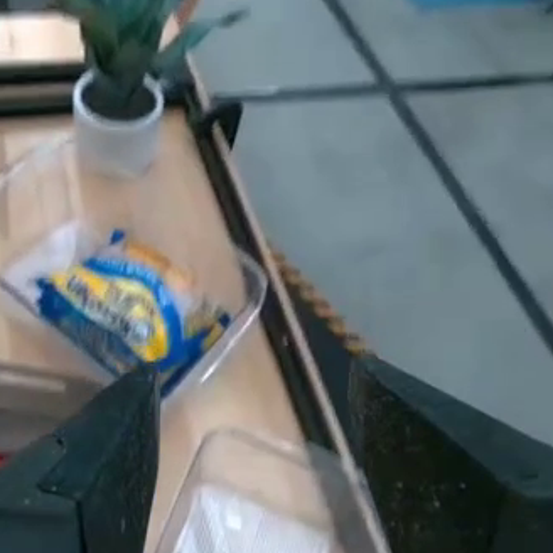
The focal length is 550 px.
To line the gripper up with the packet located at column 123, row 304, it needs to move 7.5 cm to the left.
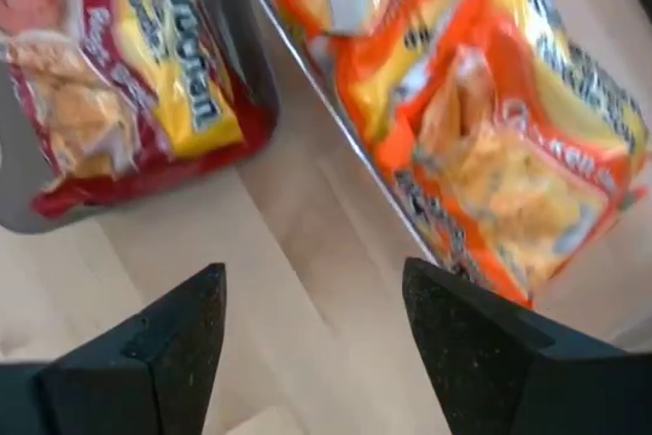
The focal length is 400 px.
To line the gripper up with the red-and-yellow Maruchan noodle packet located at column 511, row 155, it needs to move 9.2 cm to the right.
